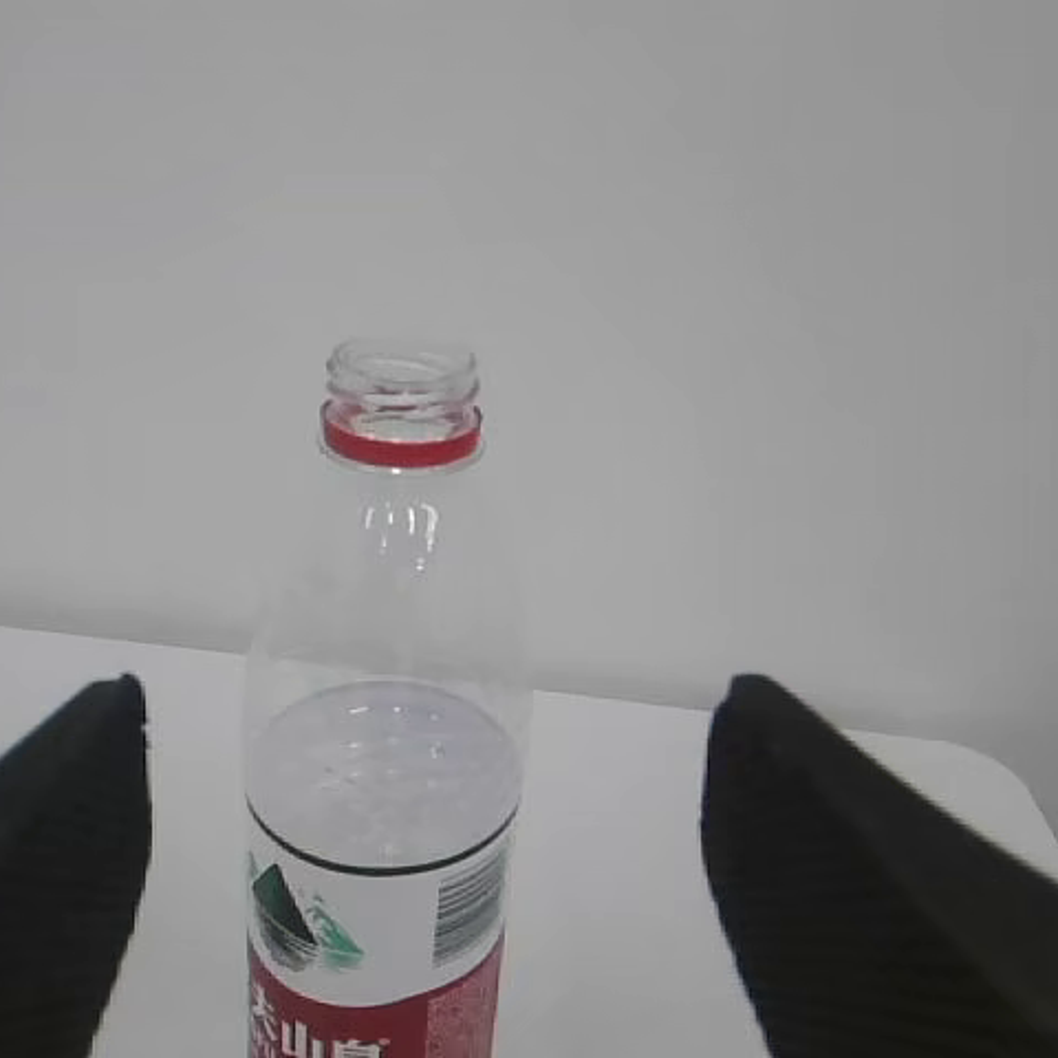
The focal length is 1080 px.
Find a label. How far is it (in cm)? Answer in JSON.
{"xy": [375, 964], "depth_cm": 23.0}
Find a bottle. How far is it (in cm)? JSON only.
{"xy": [386, 671], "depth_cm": 21.4}
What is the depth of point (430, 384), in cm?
20.5
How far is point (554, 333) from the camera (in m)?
0.43
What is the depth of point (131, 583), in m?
0.52
